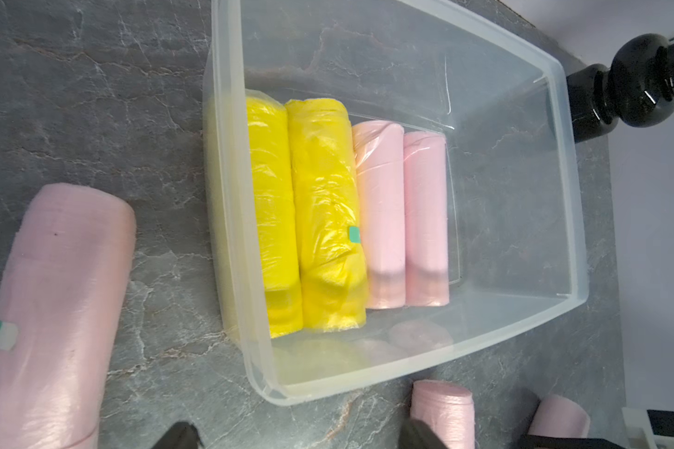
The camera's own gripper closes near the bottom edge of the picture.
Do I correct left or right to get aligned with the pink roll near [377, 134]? right
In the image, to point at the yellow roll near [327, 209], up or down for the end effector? up
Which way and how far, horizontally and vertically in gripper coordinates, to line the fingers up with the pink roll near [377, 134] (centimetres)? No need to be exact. right: 6; up: 6
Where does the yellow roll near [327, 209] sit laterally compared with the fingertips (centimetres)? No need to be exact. right: 2
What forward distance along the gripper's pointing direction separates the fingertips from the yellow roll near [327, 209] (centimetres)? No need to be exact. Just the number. 12
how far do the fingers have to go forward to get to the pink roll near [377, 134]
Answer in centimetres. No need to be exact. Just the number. 17
